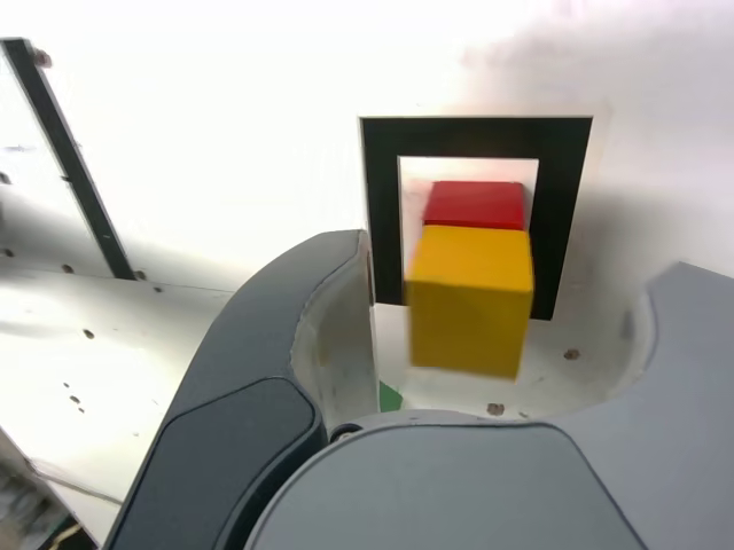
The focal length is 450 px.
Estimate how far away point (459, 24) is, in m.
0.171
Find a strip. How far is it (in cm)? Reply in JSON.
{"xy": [65, 162], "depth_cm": 26.3}
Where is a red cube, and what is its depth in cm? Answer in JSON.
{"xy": [476, 206], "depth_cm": 18.2}
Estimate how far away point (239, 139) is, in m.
0.224
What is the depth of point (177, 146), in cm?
23.6
